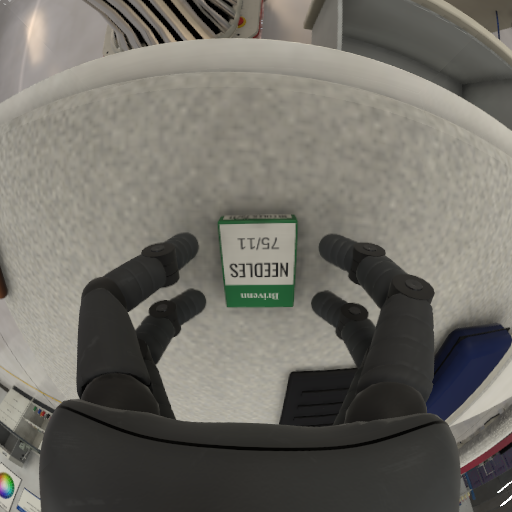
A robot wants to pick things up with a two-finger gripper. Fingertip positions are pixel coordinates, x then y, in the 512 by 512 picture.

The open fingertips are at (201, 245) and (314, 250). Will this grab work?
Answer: Yes

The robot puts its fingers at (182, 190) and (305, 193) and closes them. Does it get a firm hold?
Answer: No

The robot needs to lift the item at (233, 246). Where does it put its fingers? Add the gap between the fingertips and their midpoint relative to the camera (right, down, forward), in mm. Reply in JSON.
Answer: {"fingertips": [[205, 260], [311, 259]], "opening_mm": 68, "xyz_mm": [1, 3, 151]}

